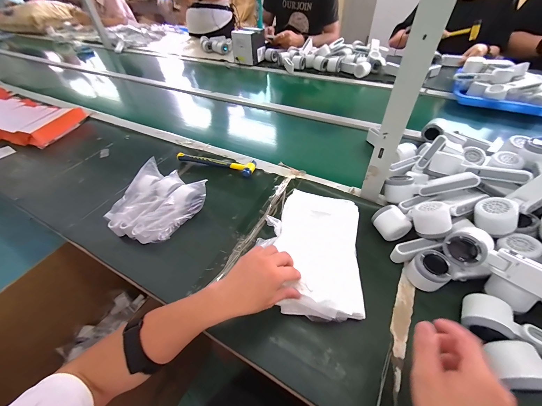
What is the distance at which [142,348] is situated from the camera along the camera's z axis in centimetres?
31.1

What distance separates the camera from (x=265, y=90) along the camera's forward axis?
4.888ft

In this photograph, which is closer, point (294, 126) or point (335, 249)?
point (335, 249)

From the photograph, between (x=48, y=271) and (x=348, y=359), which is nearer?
(x=348, y=359)

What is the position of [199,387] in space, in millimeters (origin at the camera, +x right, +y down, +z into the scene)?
(-283, 731, 937)

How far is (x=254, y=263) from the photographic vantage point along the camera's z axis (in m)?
0.357

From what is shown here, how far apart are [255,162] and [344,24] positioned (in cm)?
232.8

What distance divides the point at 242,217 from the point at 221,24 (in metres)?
1.639

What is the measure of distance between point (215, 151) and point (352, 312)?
599 millimetres

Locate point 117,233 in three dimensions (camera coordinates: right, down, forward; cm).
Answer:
(-34.5, 6.9, 53.2)

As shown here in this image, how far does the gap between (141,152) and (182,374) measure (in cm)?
78.1

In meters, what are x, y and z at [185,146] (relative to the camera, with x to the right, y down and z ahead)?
(-0.285, -0.188, 0.785)

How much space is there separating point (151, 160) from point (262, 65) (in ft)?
3.246

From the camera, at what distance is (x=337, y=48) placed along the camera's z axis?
1.197 metres

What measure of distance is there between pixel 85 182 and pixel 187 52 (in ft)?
4.407

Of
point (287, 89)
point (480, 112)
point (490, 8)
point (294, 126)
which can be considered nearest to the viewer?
point (480, 112)

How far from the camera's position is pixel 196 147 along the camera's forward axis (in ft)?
2.549

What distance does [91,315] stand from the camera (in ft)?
2.795

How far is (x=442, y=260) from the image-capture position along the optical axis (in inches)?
15.89

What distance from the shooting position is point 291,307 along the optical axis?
0.398 m

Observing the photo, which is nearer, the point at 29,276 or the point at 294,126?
the point at 29,276

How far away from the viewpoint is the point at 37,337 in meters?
0.737

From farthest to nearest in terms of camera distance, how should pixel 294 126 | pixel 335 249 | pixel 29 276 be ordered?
1. pixel 294 126
2. pixel 29 276
3. pixel 335 249
